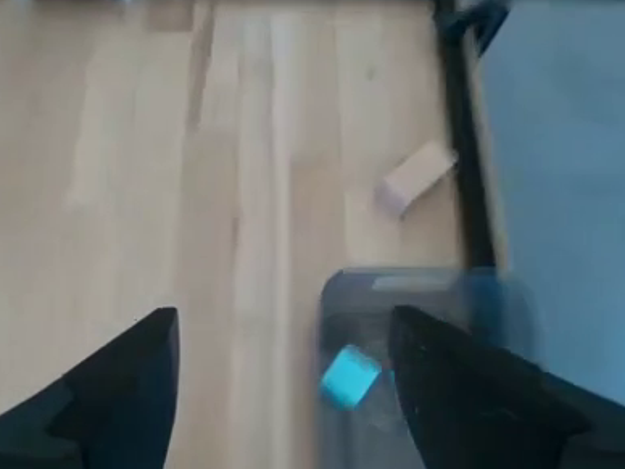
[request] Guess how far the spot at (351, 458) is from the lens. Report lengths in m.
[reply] The spot at (351, 458) sits about 0.382 m away.
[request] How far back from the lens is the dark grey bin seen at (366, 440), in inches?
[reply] 15.3 in, roughly.
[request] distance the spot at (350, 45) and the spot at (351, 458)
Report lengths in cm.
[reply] Roughly 38.2 cm in a straight line.
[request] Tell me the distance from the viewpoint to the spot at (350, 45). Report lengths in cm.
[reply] 53.2 cm from the camera.
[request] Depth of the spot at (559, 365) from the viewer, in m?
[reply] It's 1.314 m away.
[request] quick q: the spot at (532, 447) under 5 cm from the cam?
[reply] No.
